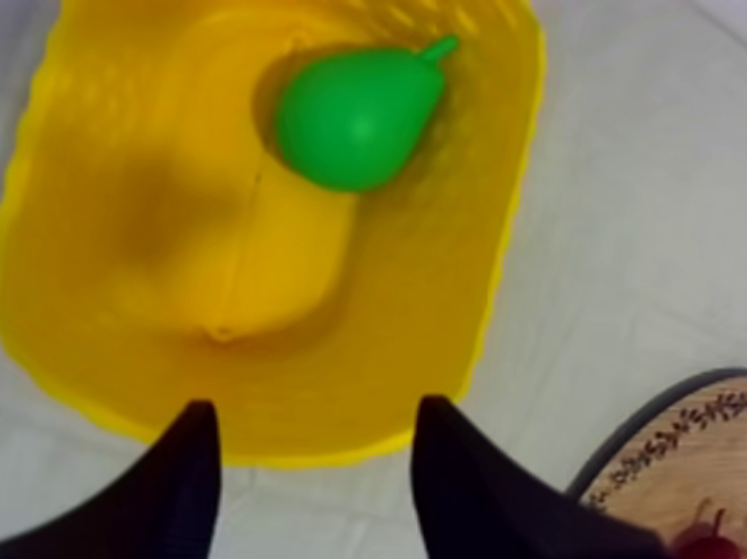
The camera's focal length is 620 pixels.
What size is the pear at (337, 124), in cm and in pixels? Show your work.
Actual size ≈ 7.4 cm
Edge pixels: (278, 134), (435, 109)
Apparent size = √((435 − 278)² + (134 − 109)²) = 159 px
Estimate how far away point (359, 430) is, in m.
0.24
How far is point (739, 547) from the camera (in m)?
0.39
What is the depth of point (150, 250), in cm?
31.4
